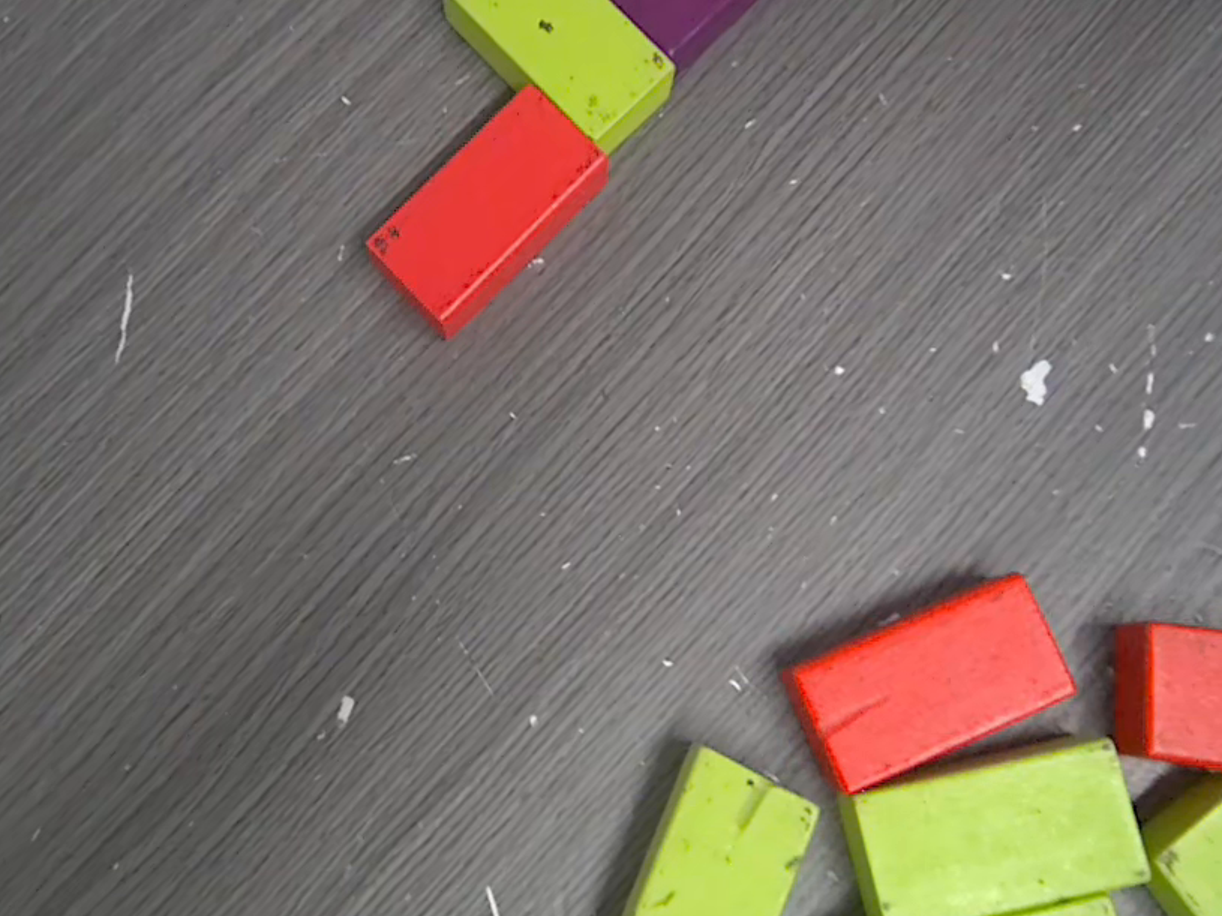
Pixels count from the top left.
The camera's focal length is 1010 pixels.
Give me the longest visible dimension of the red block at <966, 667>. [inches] That's around 2.3 in.
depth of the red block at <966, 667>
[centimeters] Roughly 22.9 cm.
